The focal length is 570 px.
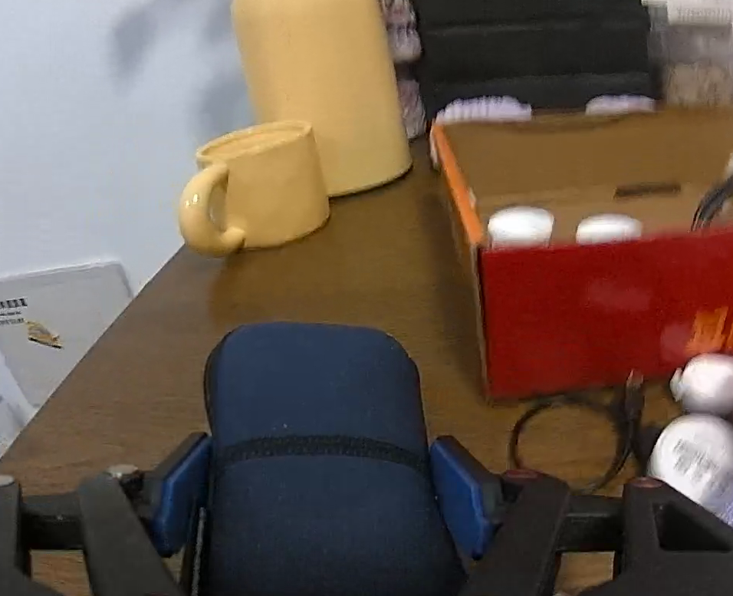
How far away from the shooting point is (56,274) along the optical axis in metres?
0.949

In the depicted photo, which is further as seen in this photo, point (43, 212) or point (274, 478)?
point (43, 212)

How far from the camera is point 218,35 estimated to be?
2.345ft

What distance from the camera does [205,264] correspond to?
0.422 meters

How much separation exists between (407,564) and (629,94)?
60.8 centimetres

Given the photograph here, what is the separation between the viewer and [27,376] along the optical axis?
3.616ft

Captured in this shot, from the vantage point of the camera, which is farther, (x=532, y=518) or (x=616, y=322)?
(x=616, y=322)

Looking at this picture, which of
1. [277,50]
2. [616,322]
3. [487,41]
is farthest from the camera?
[487,41]

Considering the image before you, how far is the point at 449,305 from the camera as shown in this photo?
0.310 metres

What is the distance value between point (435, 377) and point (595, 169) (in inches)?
9.50

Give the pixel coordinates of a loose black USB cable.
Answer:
(576, 433)

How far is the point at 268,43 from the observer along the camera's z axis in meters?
0.448

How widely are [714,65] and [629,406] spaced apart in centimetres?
53.7

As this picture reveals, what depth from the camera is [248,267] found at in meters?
0.403

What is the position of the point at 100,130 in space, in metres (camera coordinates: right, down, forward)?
(-0.419, -0.269, 0.809)

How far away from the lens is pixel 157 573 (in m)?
0.066

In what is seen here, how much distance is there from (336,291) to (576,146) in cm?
21.0

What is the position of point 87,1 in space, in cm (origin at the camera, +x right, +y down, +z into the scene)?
(-41.4, -45.6, 70.4)

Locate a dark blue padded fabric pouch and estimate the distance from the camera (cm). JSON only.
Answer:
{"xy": [319, 449], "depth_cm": 12.8}
